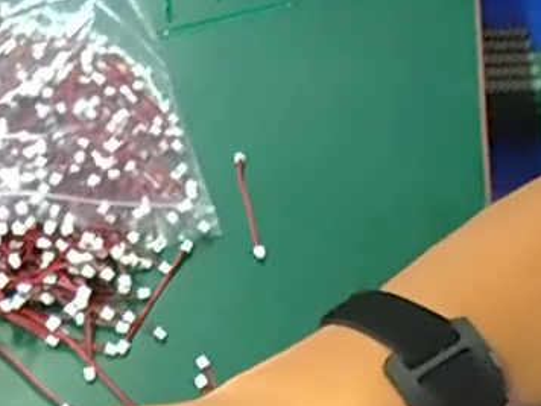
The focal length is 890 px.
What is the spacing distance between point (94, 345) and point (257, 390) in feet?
0.295

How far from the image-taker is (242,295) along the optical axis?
0.369 m

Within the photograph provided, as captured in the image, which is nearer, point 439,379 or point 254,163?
point 439,379

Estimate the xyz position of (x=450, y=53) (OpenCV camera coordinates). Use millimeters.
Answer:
(95, -79, 470)

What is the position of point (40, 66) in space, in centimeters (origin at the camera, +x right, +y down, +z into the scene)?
(-10.8, -6.4, 41.2)

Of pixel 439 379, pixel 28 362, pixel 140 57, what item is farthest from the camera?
pixel 140 57

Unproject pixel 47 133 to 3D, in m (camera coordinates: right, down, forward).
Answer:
(-0.098, -0.031, 0.386)

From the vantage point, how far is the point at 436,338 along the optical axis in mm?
288

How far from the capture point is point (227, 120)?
0.418 meters

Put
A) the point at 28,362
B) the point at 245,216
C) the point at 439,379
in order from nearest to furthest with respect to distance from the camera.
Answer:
1. the point at 439,379
2. the point at 28,362
3. the point at 245,216

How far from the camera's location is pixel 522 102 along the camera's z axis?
34.14 inches

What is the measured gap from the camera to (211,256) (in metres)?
0.378

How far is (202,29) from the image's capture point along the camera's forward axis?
458 millimetres

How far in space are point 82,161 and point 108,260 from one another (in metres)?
0.050

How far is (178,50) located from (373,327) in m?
0.203

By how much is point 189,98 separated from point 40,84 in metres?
0.070

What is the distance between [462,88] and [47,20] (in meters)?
0.215

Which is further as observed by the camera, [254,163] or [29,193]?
[254,163]

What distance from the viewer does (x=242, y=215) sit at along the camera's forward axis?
1.279ft

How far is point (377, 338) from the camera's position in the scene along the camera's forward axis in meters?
0.293

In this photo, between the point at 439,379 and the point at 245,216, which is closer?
the point at 439,379

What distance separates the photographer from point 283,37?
1.514 ft

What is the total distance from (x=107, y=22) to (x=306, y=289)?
18.1cm
